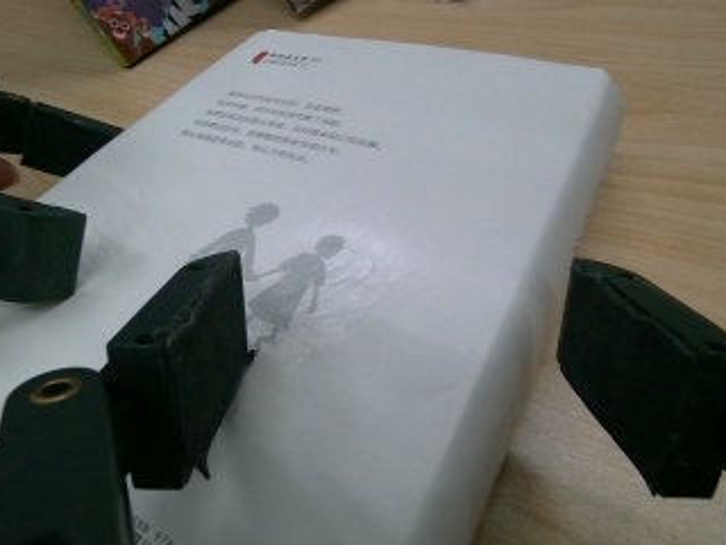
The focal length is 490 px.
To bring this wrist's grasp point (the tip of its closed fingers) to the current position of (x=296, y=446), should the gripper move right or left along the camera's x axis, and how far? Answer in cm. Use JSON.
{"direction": "left", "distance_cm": 2.1}

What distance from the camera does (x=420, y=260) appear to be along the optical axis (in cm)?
11.5

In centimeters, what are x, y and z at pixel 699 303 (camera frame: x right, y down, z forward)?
(9.8, 0.9, 14.2)

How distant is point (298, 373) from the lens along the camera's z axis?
93 mm

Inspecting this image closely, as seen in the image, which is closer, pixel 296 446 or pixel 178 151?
pixel 296 446

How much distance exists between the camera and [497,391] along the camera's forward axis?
99 millimetres

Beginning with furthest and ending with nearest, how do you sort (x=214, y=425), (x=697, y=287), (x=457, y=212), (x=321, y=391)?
(x=697, y=287), (x=457, y=212), (x=321, y=391), (x=214, y=425)

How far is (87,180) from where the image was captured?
0.155 m

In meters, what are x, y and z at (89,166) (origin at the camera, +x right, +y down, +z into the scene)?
(-0.090, -0.035, 0.161)

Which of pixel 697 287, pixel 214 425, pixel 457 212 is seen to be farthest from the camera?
pixel 697 287

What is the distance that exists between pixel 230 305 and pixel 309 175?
0.067 metres

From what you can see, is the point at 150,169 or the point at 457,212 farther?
the point at 150,169

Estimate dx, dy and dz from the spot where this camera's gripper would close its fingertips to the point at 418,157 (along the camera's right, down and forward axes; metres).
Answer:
(0.007, -0.039, 0.027)

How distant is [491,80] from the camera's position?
0.161m

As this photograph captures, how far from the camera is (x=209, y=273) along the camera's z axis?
0.081 metres

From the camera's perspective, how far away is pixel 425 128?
0.149m

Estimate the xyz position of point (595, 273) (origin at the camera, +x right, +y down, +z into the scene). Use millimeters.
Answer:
(41, 0, 86)

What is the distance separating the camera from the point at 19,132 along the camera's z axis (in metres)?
0.169

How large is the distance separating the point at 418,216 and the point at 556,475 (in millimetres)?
71

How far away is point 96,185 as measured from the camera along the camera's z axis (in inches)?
6.01

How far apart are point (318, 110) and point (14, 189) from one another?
0.161 metres

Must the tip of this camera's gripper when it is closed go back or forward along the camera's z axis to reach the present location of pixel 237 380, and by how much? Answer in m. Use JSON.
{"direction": "back", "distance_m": 0.028}

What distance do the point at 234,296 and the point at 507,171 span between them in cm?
8.2

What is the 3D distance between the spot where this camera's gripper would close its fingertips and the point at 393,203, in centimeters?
2.9

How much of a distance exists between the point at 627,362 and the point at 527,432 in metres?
0.055

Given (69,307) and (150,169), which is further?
(150,169)

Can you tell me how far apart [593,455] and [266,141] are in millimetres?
126
